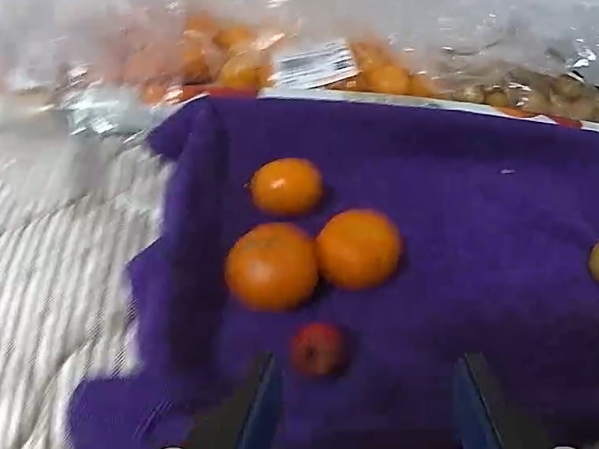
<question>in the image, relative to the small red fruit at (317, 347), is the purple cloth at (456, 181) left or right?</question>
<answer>Right</answer>
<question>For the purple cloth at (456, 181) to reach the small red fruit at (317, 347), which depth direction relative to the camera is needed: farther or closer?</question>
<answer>Closer</answer>
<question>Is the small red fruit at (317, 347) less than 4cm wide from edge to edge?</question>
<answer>Yes</answer>
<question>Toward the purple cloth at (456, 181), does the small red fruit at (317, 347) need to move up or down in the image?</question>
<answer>Up</answer>
